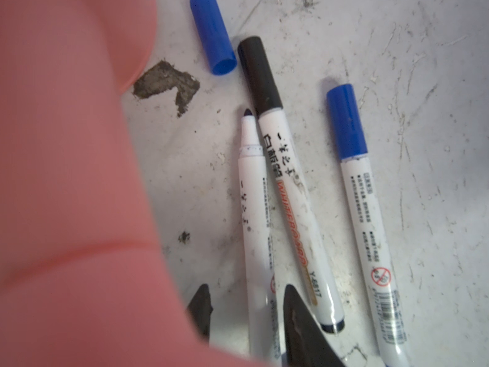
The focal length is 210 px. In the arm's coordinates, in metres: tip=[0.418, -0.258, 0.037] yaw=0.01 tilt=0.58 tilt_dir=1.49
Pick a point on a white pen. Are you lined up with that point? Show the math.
White pen: pixel (264, 332)
Spot straight below the gripper: (246, 293)
Error right in the image ≈ 0.009 m
Error up in the image ≈ -0.017 m
Image right, in the arm's axes = (cos(yaw), sin(yaw)) = (cos(0.01), sin(0.01)) = (1.000, 0.010)
Image up, in the arm's axes = (-sin(yaw), cos(yaw)) = (-0.010, 1.000)
Move = error right · image right + error up · image up = 0.009 · (1.000, 0.010) + (-0.017) · (-0.010, 1.000) = (0.009, -0.017) m
New position = tip + move = (0.418, -0.258) + (0.009, -0.017) = (0.427, -0.275) m
Distance to move = √(0.009² + (-0.017)²) = 0.019 m
Lined up (within 0.02 m)? 0.019 < 0.02, so yes
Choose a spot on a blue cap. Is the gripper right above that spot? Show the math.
Blue cap: pixel (216, 44)
Spot straight below the gripper: (246, 293)
Error right in the image ≈ -0.014 m
Error up in the image ≈ 0.110 m
Image right, in the arm's axes = (cos(yaw), sin(yaw)) = (cos(0.01), sin(0.01)) = (1.000, 0.010)
Image up, in the arm's axes = (-sin(yaw), cos(yaw)) = (-0.010, 1.000)
Move = error right · image right + error up · image up = -0.014 · (1.000, 0.010) + 0.110 · (-0.010, 1.000) = (-0.015, 0.110) m
New position = tip + move = (0.418, -0.258) + (-0.015, 0.110) = (0.403, -0.148) m
Distance to move = √((-0.015)² + 0.110²) = 0.111 m
Lined up (within 0.02 m)? 0.111 ≥ 0.02, so no
